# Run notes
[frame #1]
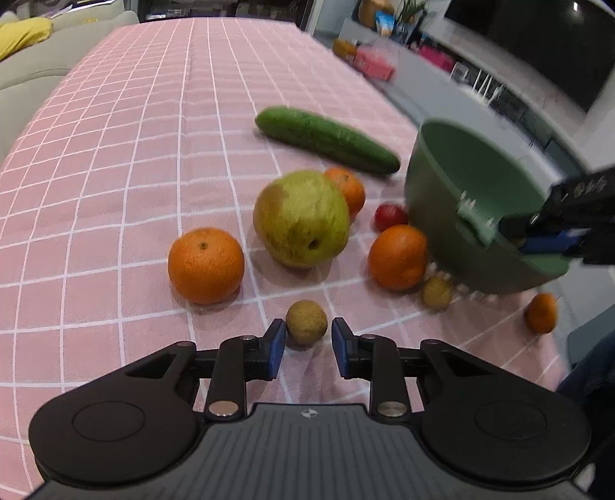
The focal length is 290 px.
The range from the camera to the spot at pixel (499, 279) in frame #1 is 19 cm.
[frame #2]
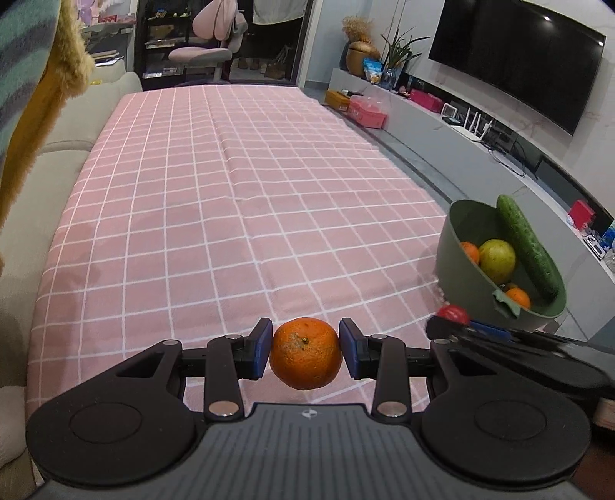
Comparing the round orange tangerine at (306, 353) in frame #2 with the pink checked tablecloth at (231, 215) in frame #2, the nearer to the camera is the round orange tangerine.
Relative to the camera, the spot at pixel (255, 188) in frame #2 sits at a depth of 40 cm.
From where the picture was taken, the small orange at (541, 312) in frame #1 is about 23 cm away.
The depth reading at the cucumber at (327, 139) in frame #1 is 28 cm.
